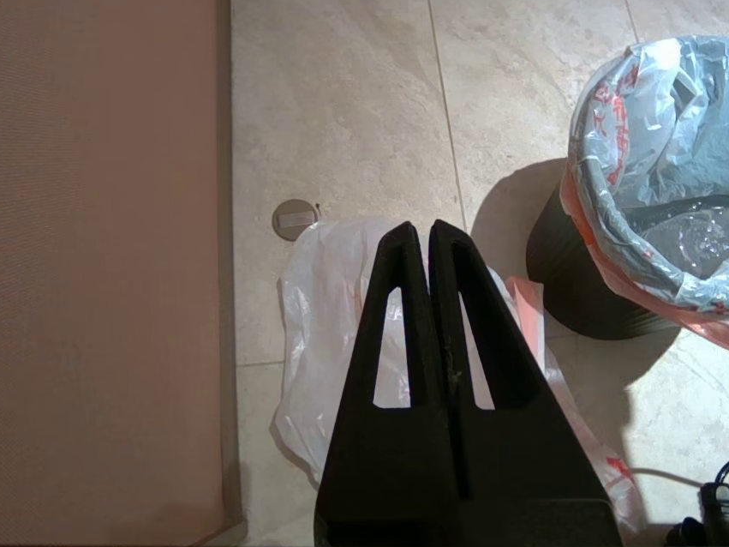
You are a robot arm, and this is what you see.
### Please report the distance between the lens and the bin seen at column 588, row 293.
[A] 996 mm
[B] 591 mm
[B] 591 mm

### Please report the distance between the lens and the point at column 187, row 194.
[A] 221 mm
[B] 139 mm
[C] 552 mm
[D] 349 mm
[C] 552 mm

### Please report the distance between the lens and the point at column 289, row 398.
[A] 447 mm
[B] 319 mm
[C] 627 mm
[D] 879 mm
[C] 627 mm

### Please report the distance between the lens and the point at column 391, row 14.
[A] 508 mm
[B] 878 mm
[B] 878 mm

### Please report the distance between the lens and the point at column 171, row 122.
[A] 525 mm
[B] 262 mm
[A] 525 mm

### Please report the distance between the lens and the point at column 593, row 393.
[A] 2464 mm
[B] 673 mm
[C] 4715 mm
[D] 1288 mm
[B] 673 mm

